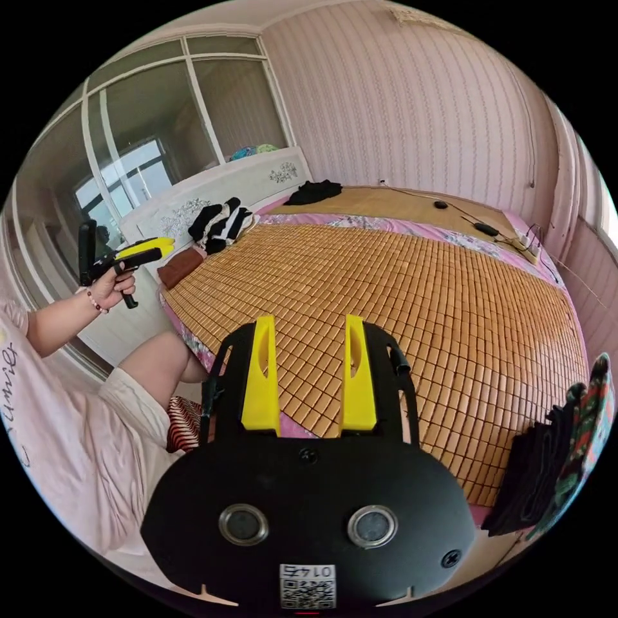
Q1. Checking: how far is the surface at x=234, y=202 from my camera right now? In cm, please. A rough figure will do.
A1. 111 centimetres

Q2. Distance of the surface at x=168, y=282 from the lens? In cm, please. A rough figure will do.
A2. 98 centimetres

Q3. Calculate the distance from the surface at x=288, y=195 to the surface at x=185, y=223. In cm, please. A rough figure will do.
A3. 116 centimetres

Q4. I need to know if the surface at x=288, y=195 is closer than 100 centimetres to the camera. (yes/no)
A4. No

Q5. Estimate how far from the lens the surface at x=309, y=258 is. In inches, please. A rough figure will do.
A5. 32 inches

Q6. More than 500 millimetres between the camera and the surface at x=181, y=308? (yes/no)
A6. Yes

